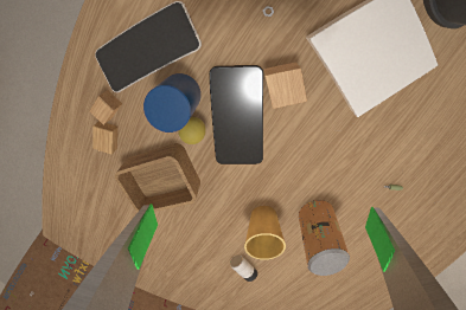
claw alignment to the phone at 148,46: 6.1 inches left and 2.8 inches up
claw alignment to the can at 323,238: 3.4 inches right and 7.9 inches down
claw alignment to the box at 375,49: 5.7 inches right and 2.6 inches up
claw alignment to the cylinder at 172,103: 4.2 inches left and 0.1 inches up
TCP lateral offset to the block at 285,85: 1.1 inches right
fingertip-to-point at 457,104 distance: 17.1 inches
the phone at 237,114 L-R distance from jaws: 1.4 inches left
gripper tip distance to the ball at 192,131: 9.8 inches
